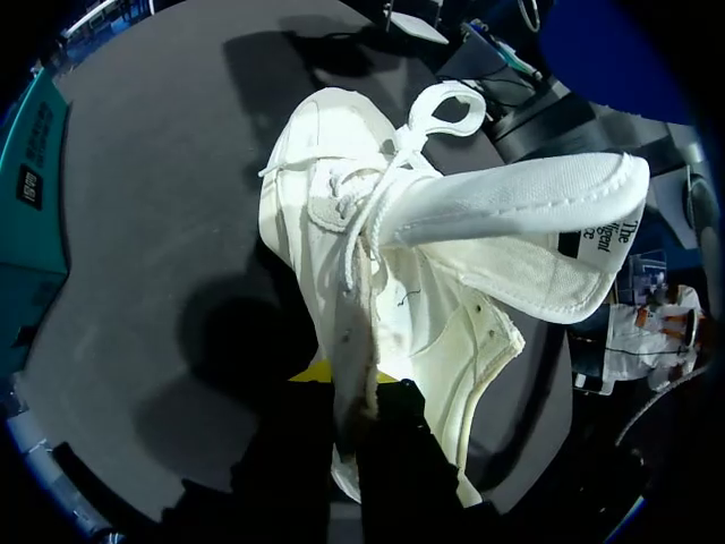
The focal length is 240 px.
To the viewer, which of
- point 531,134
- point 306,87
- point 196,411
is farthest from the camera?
point 531,134

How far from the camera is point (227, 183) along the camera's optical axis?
0.19 metres

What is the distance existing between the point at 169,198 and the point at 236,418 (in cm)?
21.4

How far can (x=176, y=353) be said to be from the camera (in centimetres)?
16.0

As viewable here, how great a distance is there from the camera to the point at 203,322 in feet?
0.57

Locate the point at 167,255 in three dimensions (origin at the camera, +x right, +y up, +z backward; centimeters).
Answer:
(-16.8, 1.4, -16.6)

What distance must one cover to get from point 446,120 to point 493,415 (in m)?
0.44

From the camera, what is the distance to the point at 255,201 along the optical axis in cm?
19.7

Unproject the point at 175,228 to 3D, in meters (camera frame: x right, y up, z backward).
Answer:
(-0.163, 0.039, -0.170)

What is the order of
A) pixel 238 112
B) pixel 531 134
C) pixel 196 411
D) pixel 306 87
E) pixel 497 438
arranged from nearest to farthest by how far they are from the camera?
pixel 196 411 → pixel 238 112 → pixel 306 87 → pixel 497 438 → pixel 531 134

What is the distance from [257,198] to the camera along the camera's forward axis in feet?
0.65

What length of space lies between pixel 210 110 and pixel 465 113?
1.224 feet

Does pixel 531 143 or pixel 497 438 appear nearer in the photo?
pixel 497 438

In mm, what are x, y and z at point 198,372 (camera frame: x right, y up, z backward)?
(-137, -89, -165)

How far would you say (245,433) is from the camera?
0.17 m

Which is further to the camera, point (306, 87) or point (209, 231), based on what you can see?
point (306, 87)

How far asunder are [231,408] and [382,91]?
405 millimetres

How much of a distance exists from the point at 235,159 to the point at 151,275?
0.446 feet

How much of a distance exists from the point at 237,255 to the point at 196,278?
0.04 meters

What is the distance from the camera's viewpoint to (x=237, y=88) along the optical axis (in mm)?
196

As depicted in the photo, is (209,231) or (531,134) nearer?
(209,231)

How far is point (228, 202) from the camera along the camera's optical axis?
0.19 meters

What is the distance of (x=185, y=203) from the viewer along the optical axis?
0.574ft
